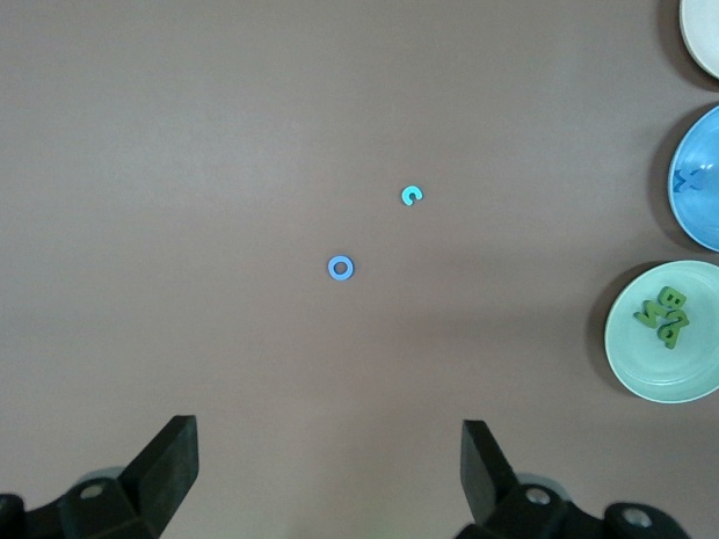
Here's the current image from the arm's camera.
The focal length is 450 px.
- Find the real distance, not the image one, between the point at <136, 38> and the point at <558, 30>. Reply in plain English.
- The real-world distance between the point at <136, 38> and the point at <558, 30> is approximately 529 millimeters.
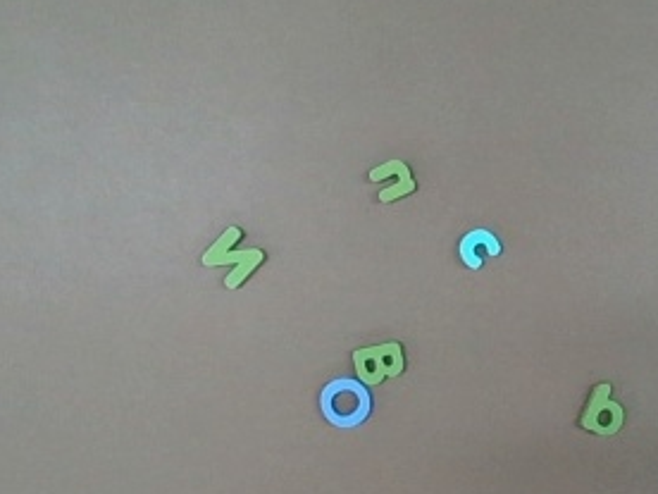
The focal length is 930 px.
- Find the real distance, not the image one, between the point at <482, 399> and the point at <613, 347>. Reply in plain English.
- The real-world distance between the point at <482, 399> and the point at <613, 347> is approximately 93 millimeters.
